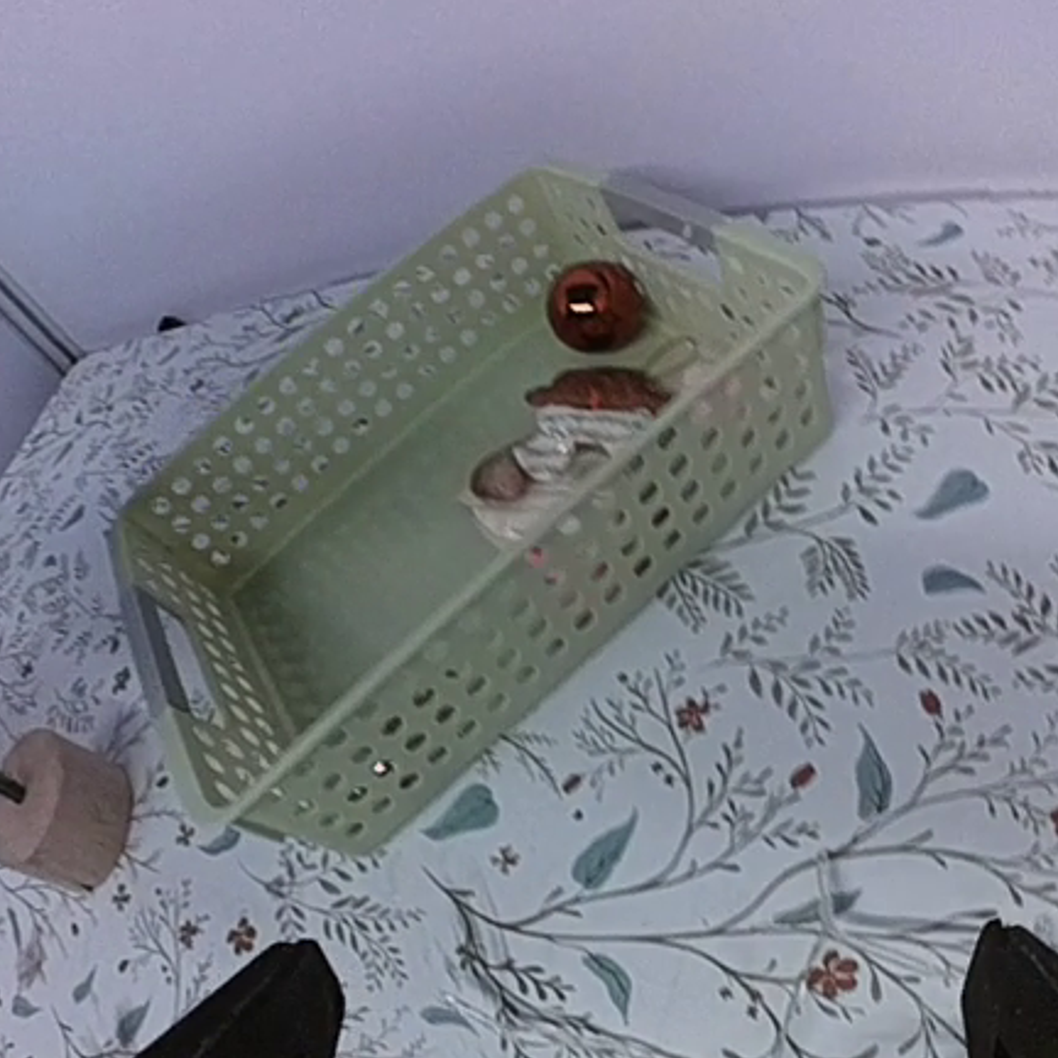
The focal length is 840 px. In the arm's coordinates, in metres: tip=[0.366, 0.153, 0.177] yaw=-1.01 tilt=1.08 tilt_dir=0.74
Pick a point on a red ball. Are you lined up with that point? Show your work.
Red ball: pixel (596, 309)
Spot straight below the gripper: (825, 1032)
Gap right in the picture ≈ -0.062 m
Gap up in the picture ≈ 0.314 m
Picture right, in the arm's axes = (cos(yaw), sin(yaw)) = (cos(-1.01), sin(-1.01)) = (0.532, -0.847)
Picture up, in the arm's axes = (-sin(yaw), cos(yaw)) = (0.847, 0.532)
Move = gap right · picture right + gap up · picture up = -0.062 · (0.532, -0.847) + 0.314 · (0.847, 0.532) = (0.233, 0.220) m
New position = tip + move = (0.366, 0.153) + (0.233, 0.220) = (0.599, 0.373) m
Distance to move = √(0.233² + 0.220²) = 0.320 m
Lined up (within 0.02 m)? 0.320 ≥ 0.02, so no
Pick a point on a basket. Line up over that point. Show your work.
Basket: pixel (341, 642)
Spot straight below the gripper: (825, 1032)
Gap right in the picture ≈ -0.203 m
Gap up in the picture ≈ 0.177 m
Picture right, in the arm's axes = (cos(yaw), sin(yaw)) = (cos(-1.01), sin(-1.01)) = (0.532, -0.847)
Picture up, in the arm's axes = (-sin(yaw), cos(yaw)) = (0.847, 0.532)
Move = gap right · picture right + gap up · picture up = -0.203 · (0.532, -0.847) + 0.177 · (0.847, 0.532) = (0.042, 0.266) m
New position = tip + move = (0.366, 0.153) + (0.042, 0.266) = (0.408, 0.419) m
Distance to move = √(0.042² + 0.266²) = 0.269 m
Lined up before the move (within 0.02 m)? 0.269 ≥ 0.02, so no
